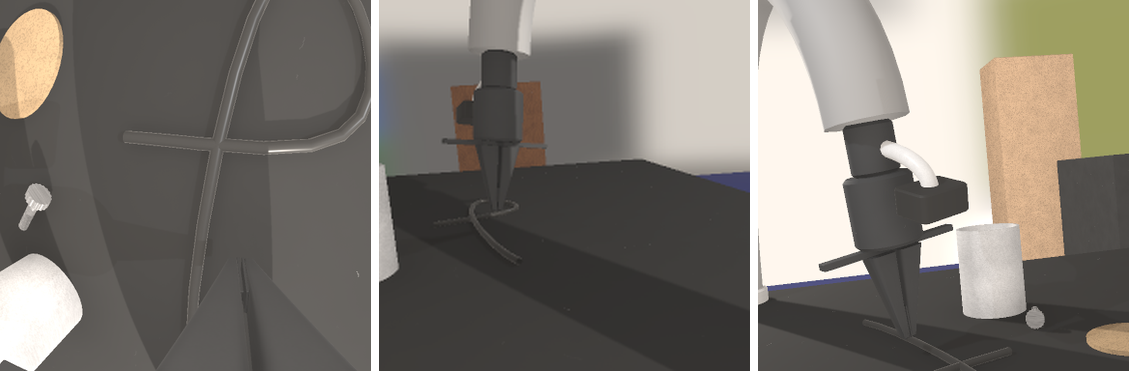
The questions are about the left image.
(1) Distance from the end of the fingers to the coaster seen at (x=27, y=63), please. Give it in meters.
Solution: 0.196 meters
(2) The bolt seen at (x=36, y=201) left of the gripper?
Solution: Yep
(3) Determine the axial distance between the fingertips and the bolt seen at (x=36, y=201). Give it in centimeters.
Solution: 2.2 centimeters
